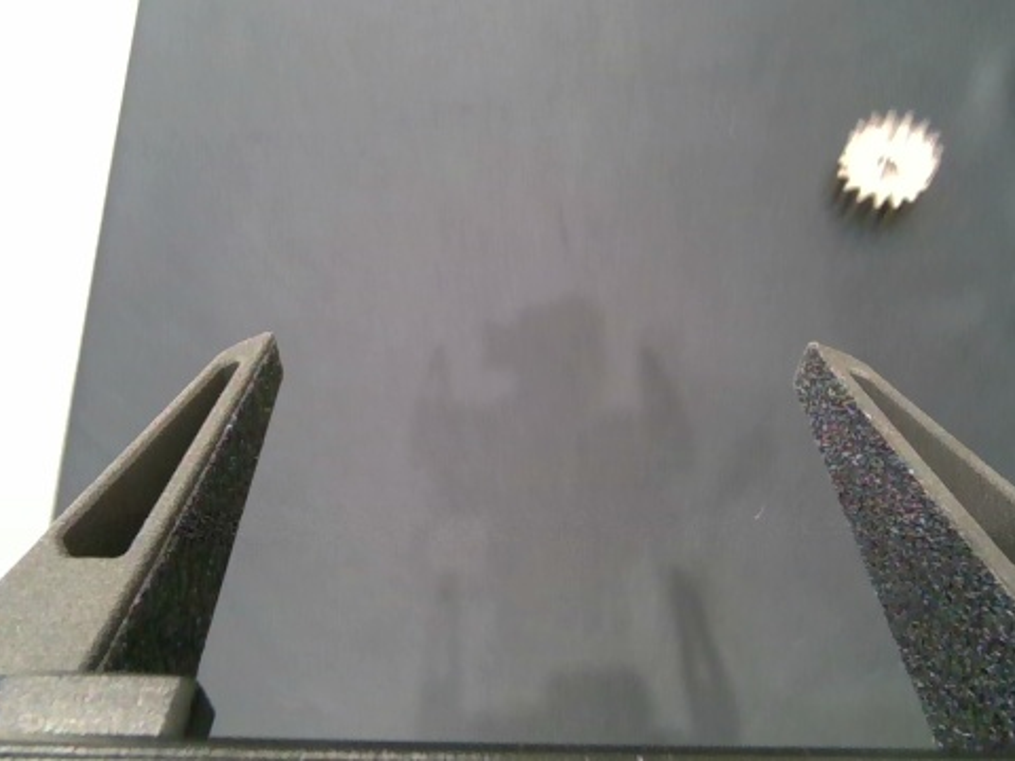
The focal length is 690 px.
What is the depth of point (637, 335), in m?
0.341
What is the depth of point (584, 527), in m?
0.313
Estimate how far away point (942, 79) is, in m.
0.366
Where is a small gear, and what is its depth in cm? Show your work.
Pixel: (893, 151)
Opposite edges: (845, 145), (928, 182)
Size in pixels = sqrt((928 - 845)^2 + (182 - 145)^2) = 91 px
Actual size ≈ 4.2 cm
Distance from the camera = focal length * actual size / size in pixels = 690 * 4.2 / 91 = 31.8 cm
